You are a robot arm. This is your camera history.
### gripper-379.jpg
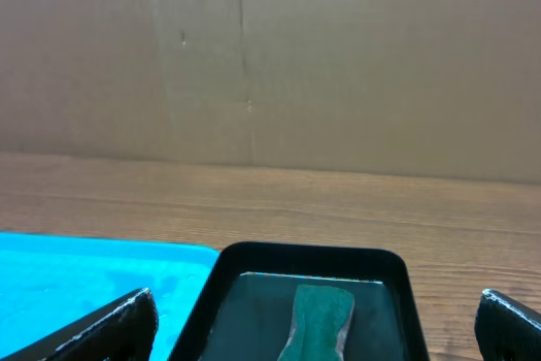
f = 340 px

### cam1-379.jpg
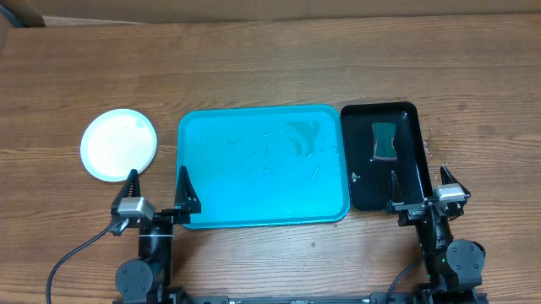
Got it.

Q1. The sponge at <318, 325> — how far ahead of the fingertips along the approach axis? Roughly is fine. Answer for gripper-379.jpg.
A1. 13 cm from the fingertips.

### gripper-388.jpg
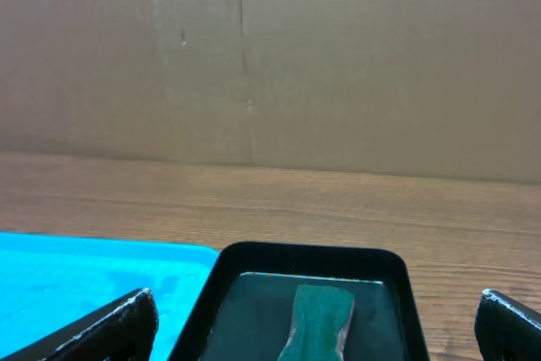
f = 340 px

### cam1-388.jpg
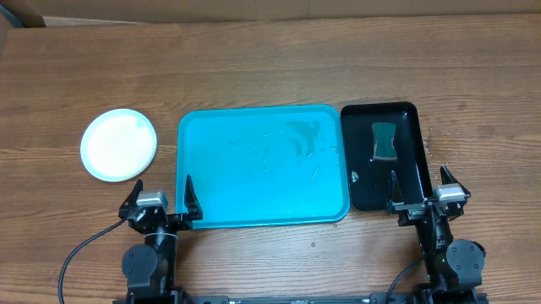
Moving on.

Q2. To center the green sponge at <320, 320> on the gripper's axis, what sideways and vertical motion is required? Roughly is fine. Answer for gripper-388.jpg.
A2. Translate 0 cm to the right and 15 cm down.

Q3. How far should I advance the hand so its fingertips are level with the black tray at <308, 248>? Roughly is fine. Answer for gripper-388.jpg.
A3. Around 22 cm forward.

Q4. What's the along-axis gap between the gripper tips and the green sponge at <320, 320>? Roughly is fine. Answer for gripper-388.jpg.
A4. Close to 13 cm.

